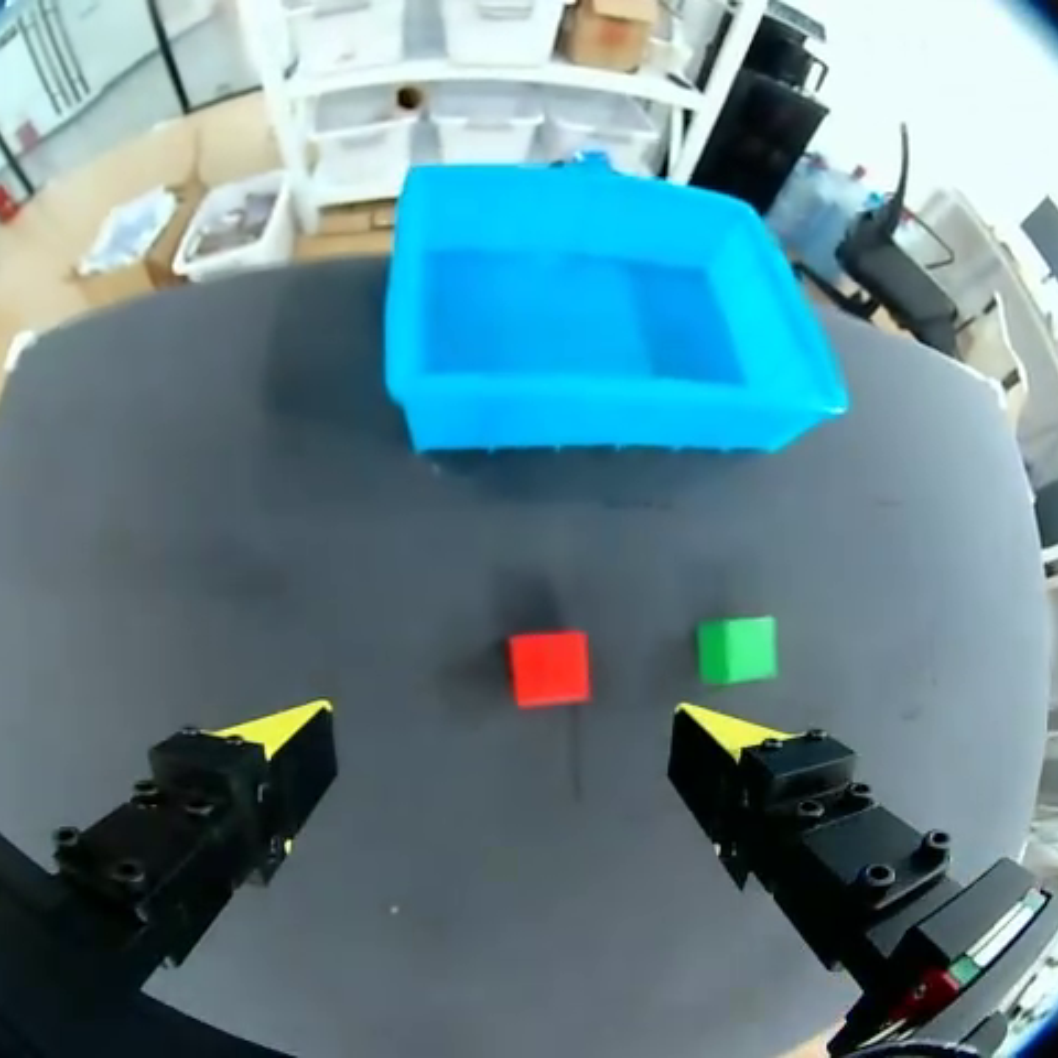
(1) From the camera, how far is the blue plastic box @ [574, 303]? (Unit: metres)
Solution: 0.266 m
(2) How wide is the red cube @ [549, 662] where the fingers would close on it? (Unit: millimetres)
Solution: 32 mm
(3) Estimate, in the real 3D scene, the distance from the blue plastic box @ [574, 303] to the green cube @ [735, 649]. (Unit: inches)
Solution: 8.8 in
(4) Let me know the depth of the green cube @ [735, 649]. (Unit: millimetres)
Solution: 199 mm
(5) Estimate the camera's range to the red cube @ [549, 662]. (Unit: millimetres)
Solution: 190 mm
